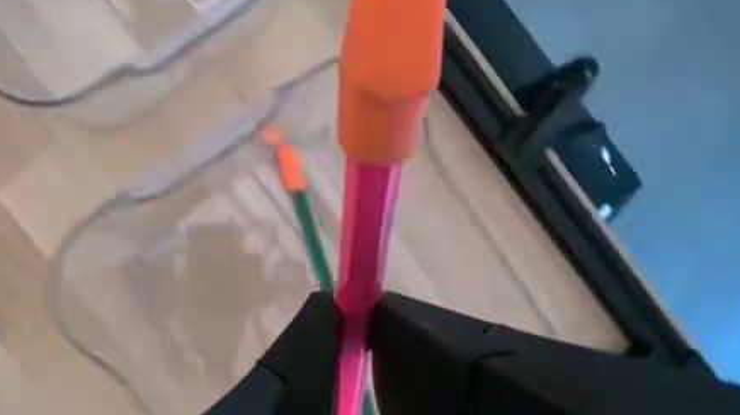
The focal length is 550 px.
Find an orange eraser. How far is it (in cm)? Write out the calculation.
Position in the image: (392, 45)
Edges: (343, 47), (441, 55)
Size in the image = sqrt((441 - 343)^2 + (55 - 47)^2) = 98 px
True size: about 1.1 cm
Distance = focal length * true size / size in the image = 550 * 1.1 / 98 = 6.2 cm
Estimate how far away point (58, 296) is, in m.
0.302
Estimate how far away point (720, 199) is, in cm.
103.6
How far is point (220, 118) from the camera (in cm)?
32.1
